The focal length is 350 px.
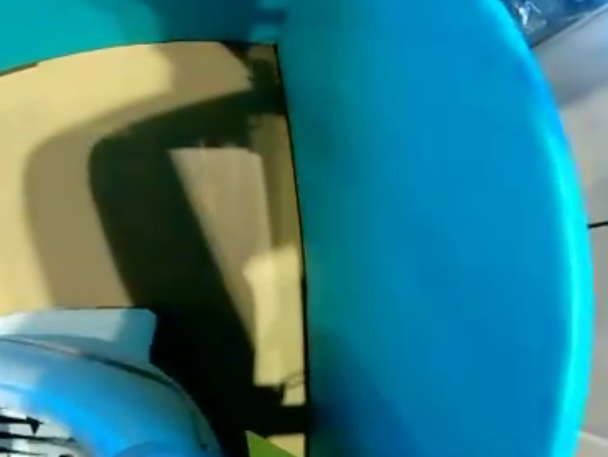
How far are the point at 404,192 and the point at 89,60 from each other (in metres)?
0.19

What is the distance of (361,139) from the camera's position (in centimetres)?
11.2

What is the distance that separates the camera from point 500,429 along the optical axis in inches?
2.05

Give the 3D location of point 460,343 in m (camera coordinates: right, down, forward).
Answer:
(0.035, 0.023, 0.068)

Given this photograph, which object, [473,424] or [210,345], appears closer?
[473,424]

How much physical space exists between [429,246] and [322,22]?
0.337 feet

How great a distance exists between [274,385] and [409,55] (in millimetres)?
148

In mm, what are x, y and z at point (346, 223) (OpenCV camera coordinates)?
(15, -2, 126)

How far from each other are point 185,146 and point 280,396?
135 mm

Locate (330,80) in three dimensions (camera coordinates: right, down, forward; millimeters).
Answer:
(13, -59, 130)

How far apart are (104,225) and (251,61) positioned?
126mm

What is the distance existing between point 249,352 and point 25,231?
0.13 m

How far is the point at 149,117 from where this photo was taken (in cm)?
16.6

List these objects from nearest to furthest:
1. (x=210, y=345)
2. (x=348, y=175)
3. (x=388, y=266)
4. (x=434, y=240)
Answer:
(x=434, y=240) < (x=388, y=266) < (x=348, y=175) < (x=210, y=345)

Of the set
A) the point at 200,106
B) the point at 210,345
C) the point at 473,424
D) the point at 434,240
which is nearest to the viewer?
the point at 473,424

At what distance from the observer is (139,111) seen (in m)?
0.17

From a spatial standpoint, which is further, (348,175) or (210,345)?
(210,345)

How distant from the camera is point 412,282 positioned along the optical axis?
8.8cm

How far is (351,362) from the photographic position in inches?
4.70

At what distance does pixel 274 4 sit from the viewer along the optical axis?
16.4 cm

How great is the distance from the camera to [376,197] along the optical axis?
0.10 meters

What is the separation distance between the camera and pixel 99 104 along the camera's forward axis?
16.0 centimetres
